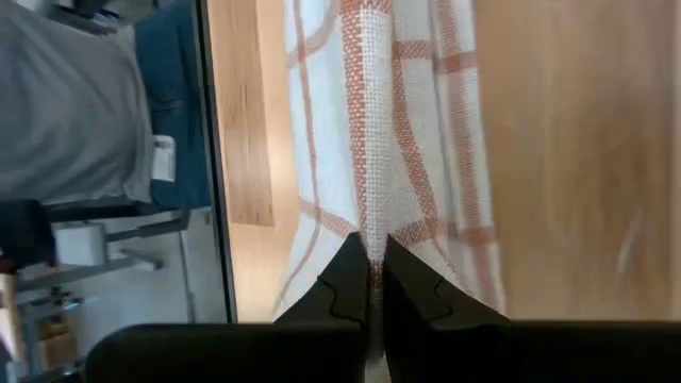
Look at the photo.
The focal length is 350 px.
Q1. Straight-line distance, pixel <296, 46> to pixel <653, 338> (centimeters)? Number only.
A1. 18

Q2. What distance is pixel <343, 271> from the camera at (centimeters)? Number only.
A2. 8

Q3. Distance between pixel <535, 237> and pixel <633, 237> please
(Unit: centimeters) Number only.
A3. 3

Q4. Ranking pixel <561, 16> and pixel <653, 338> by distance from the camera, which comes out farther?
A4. pixel <561, 16>

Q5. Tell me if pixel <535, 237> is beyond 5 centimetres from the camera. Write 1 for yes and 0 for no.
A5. 1

